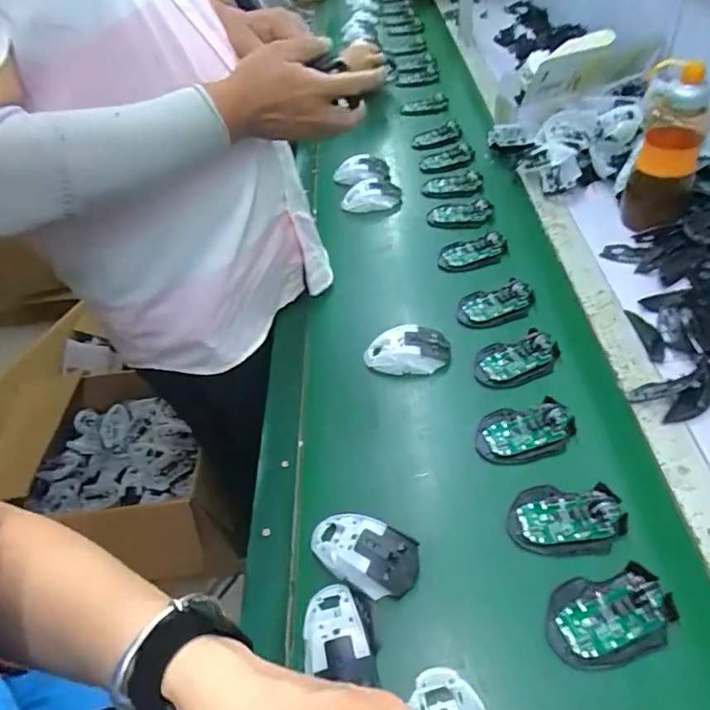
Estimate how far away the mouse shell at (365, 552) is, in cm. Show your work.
Edge pixels: (317, 525), (415, 584)
Actual span ≈ 11.7 cm
Span in the image = sqrt((415 - 317)^2 + (584 - 525)^2) = 114 px
Focal length ≈ 520 px
Distance = focal length * actual span / span in the image = 520 * 11.7 / 114 = 53.4 cm
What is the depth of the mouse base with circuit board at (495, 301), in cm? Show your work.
Edge pixels: (456, 318), (534, 293)
Actual span ≈ 12.0 cm
Span in the image = sqrt((534 - 456)^2 + (318 - 293)^2) = 82 px
Distance = focal length * actual span / span in the image = 520 * 12.0 / 82 = 76.1 cm
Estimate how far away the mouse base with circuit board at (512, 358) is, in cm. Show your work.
Edge pixels: (474, 377), (558, 344)
Actual span ≈ 11.9 cm
Span in the image = sqrt((558 - 474)^2 + (377 - 344)^2) = 90 px
Distance = focal length * actual span / span in the image = 520 * 11.9 / 90 = 68.8 cm
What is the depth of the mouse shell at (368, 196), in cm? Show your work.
Edge pixels: (341, 201), (402, 195)
Actual span ≈ 11.9 cm
Span in the image = sqrt((402 - 341)^2 + (201 - 195)^2) = 61 px
Distance = focal length * actual span / span in the image = 520 * 11.9 / 61 = 101.4 cm
